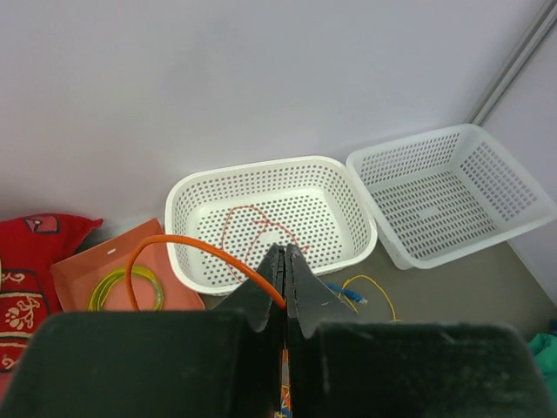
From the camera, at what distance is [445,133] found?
73.0 cm

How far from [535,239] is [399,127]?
13.96 inches

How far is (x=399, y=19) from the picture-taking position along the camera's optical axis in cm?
50.6

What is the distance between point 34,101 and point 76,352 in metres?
0.520

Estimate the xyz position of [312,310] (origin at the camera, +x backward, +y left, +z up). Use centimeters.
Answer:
(-7.9, -0.7, -2.3)

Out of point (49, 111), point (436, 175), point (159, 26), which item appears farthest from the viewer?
point (436, 175)

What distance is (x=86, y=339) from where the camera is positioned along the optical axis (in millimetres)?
33

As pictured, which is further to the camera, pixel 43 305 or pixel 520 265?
pixel 520 265

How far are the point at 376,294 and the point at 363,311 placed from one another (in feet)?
0.138

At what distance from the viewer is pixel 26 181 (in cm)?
52.4

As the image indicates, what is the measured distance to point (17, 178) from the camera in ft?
1.687

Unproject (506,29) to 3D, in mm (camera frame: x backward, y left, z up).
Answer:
(-587, -391, 314)

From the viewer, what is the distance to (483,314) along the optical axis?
2.011 feet

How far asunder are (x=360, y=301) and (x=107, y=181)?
49.0 centimetres

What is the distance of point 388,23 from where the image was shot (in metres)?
0.506

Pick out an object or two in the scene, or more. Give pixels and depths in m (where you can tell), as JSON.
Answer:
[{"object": "orange cable", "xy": [209, 249]}, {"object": "white basket", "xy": [262, 170], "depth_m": 0.672}]

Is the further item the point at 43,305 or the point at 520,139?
the point at 520,139

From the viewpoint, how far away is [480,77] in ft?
2.193
